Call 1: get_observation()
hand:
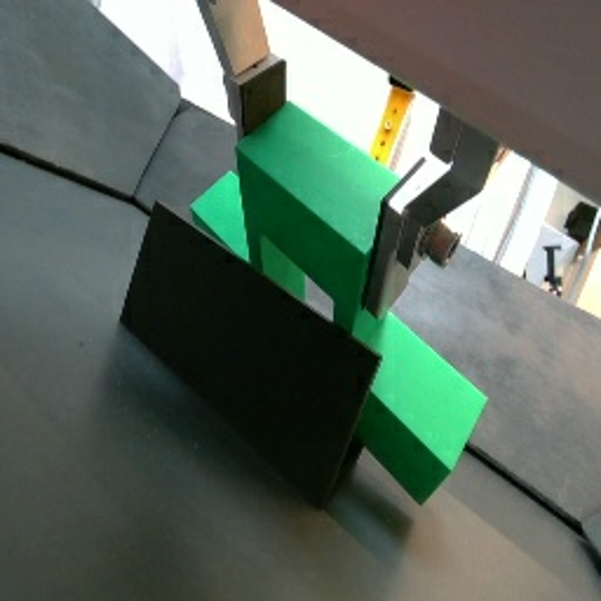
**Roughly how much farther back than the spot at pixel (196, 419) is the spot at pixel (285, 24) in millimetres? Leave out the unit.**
507

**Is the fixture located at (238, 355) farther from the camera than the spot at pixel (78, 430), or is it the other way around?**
fixture located at (238, 355)

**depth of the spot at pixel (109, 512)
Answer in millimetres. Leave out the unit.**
90

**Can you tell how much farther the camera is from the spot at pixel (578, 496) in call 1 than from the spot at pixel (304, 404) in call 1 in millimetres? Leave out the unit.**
160

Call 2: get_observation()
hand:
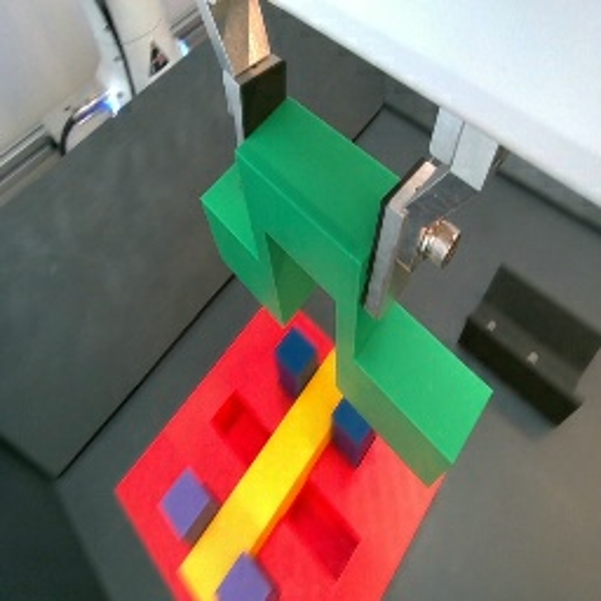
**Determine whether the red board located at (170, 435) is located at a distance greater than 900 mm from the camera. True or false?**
False.

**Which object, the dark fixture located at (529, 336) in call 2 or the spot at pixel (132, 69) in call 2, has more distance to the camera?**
spot at pixel (132, 69) in call 2

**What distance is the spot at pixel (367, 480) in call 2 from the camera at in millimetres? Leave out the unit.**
339

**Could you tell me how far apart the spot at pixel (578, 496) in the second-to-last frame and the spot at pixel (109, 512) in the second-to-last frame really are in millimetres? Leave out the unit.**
363

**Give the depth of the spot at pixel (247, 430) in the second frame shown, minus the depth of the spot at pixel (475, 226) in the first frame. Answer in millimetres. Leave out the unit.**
-95

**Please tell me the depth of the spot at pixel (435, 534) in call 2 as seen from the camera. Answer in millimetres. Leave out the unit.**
362

